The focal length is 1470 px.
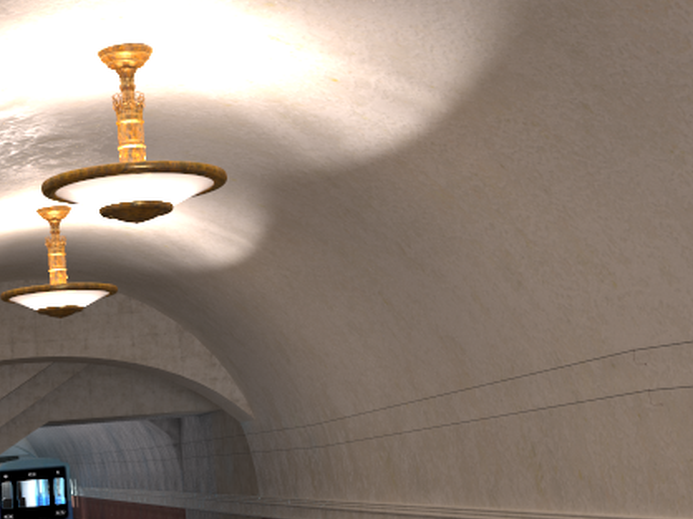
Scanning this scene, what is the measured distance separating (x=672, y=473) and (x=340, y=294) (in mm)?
4353

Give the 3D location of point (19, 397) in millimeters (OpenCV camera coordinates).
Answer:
(-4184, 1761, 18498)

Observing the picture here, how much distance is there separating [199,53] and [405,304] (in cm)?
350

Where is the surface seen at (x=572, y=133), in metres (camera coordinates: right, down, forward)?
(1.11, -0.62, 7.41)

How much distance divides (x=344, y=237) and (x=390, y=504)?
10.8ft

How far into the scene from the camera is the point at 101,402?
19.6 metres

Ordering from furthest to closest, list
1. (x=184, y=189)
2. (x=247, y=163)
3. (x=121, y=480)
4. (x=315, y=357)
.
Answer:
(x=121, y=480)
(x=315, y=357)
(x=247, y=163)
(x=184, y=189)

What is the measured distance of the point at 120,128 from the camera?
791cm

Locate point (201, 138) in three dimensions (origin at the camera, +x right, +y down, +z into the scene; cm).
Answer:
(-99, -83, 1000)

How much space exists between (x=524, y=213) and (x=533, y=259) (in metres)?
0.43

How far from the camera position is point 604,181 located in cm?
756

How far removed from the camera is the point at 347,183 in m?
9.88

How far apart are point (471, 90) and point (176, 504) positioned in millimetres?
17986

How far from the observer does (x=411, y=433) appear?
12.4 m

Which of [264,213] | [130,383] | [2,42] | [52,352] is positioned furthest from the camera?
[130,383]

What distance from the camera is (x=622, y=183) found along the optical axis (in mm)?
7434

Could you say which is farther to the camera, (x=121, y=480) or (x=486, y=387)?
(x=121, y=480)

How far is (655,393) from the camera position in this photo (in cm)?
827

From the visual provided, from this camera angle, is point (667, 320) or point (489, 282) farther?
point (489, 282)

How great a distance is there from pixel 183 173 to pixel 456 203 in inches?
83.1

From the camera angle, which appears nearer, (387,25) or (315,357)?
(387,25)

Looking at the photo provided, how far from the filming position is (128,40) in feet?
25.7

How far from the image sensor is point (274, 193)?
35.6 feet
